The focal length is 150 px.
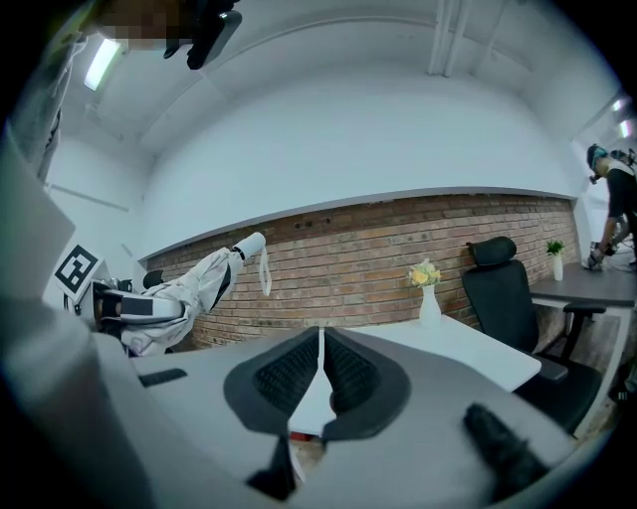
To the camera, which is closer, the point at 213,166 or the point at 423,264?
the point at 423,264

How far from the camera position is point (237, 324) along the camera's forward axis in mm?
940

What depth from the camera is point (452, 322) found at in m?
0.547

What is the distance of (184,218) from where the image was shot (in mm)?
999

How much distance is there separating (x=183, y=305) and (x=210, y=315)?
120.8 cm

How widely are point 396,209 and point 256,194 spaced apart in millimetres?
847

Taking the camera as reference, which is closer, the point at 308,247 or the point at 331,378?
the point at 331,378

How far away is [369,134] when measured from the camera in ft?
2.455

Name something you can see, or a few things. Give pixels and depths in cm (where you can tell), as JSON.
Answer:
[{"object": "table", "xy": [468, 348]}, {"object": "umbrella", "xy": [194, 282], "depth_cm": 16.6}, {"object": "black office chair", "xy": [502, 289]}]

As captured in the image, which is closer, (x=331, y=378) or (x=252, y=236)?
(x=331, y=378)

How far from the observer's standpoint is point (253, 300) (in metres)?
0.931

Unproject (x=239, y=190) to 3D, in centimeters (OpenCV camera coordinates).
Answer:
(-53.9, -42.1, 88.4)

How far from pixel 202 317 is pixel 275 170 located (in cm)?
129.5

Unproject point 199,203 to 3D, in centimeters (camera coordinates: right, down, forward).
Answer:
(-95.5, -39.9, 96.6)

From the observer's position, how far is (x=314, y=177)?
0.784 m

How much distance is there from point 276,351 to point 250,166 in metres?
1.138

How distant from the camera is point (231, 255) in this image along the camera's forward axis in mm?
219

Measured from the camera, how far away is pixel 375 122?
0.750m
